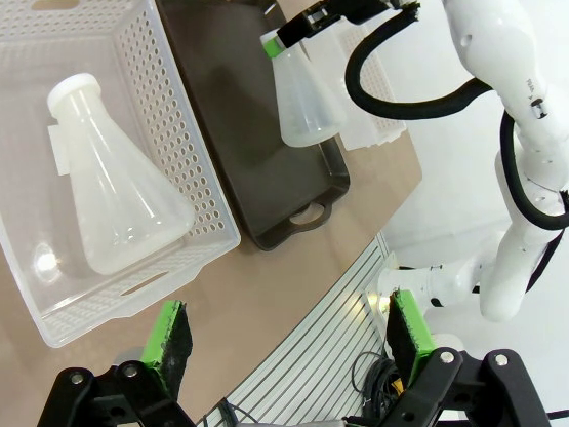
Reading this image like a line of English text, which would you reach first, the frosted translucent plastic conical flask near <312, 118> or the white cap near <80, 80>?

The white cap

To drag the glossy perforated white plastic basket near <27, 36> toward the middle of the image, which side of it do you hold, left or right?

Right

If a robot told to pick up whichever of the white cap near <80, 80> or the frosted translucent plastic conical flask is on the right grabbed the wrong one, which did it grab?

The white cap

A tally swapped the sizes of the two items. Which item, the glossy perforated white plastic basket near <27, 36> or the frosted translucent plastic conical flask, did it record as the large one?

The frosted translucent plastic conical flask

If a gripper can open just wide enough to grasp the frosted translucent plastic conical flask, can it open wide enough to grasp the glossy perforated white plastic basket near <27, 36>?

No

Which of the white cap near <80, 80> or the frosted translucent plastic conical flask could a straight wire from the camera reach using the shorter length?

The white cap

